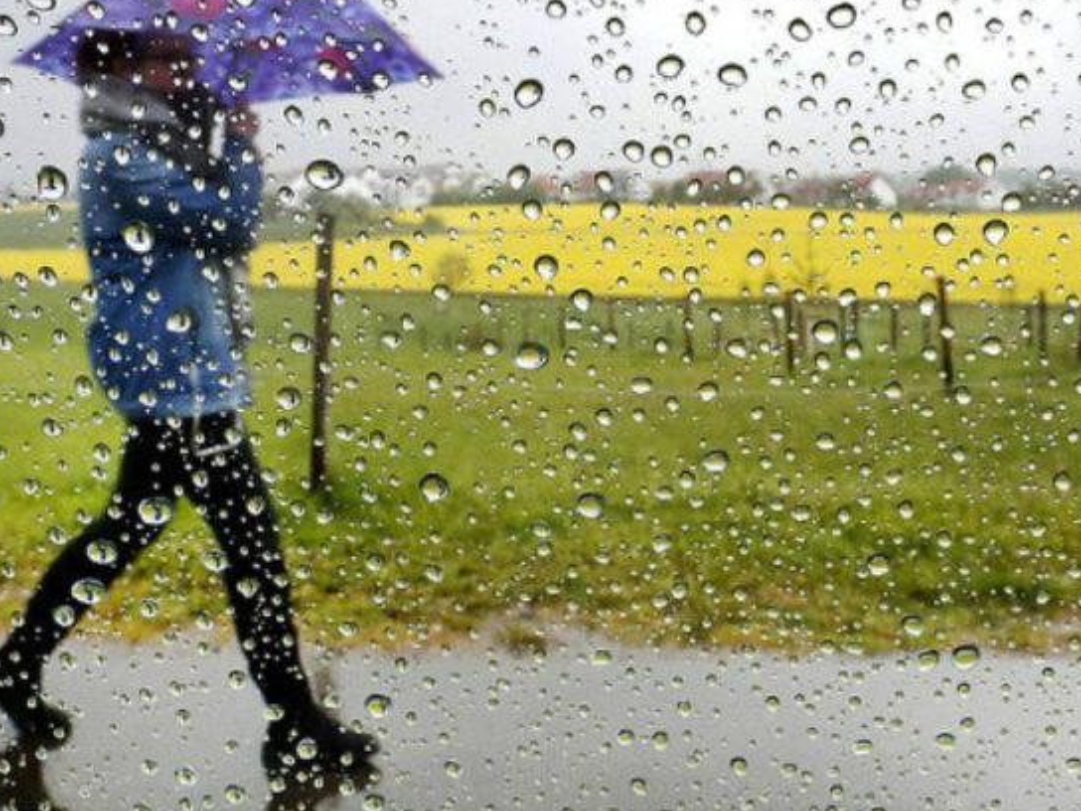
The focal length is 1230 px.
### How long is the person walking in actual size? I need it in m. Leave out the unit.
1.67

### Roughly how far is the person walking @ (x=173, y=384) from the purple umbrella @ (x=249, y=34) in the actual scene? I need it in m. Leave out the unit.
0.81

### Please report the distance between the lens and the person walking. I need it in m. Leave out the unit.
2.79

